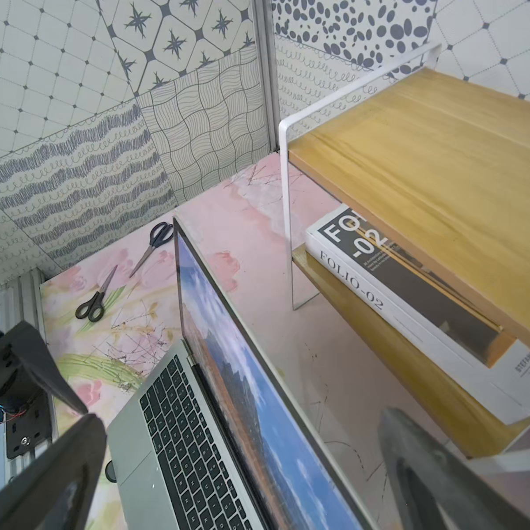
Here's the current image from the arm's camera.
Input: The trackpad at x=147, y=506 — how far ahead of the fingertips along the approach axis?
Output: 0.146m in the pointing direction.
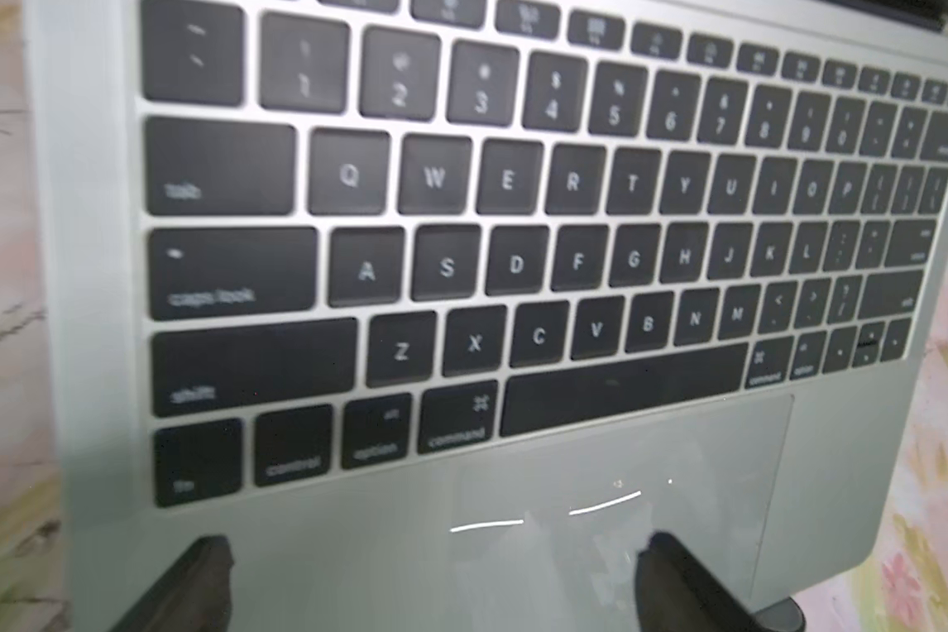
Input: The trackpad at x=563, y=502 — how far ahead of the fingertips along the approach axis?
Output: 0.050m in the pointing direction.
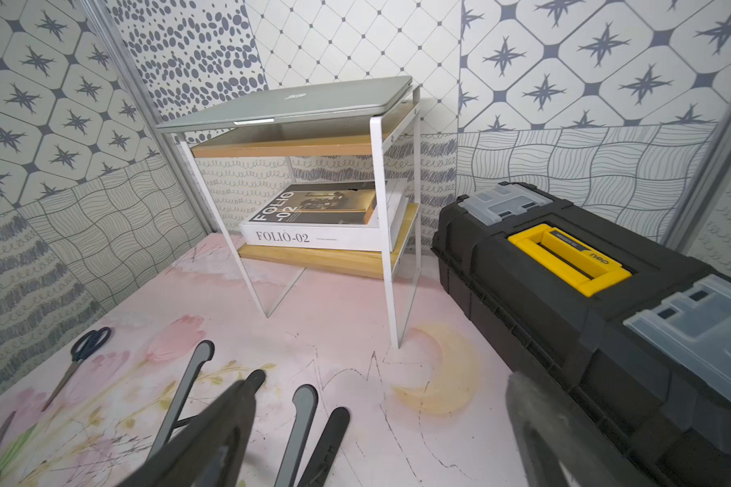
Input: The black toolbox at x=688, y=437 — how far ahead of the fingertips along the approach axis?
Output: 0.061m in the pointing direction.
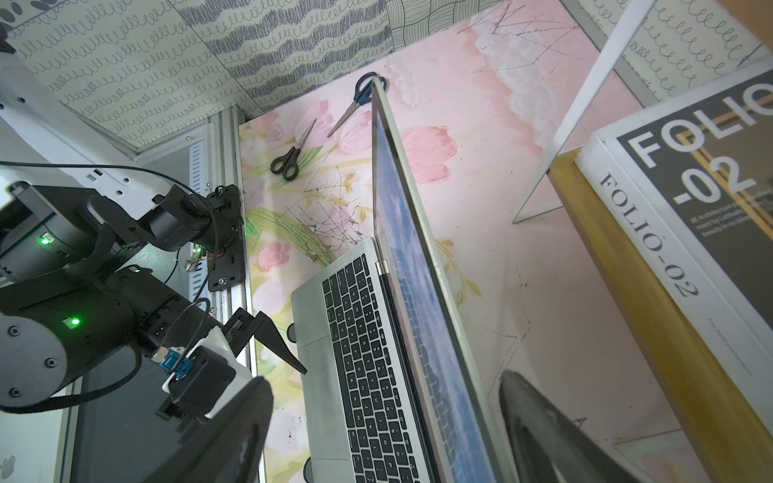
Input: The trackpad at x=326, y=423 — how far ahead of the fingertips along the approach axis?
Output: 0.139m in the pointing direction.
